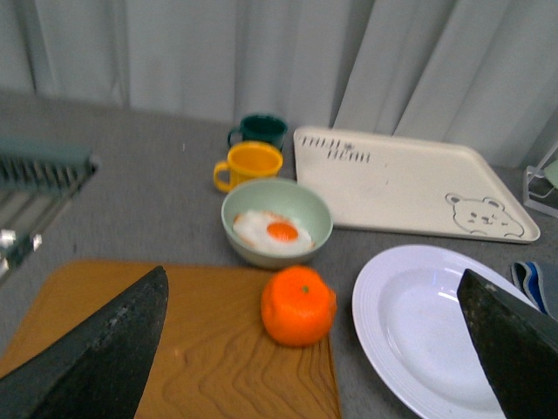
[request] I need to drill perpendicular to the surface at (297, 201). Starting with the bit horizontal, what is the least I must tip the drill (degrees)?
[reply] 26 degrees
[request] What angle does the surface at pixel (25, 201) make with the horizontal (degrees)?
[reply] 5 degrees
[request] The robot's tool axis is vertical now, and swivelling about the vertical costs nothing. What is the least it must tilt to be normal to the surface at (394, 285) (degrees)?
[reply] 39 degrees
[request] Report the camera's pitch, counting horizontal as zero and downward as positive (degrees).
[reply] 39 degrees
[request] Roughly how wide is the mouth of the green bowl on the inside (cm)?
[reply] 12.0 cm
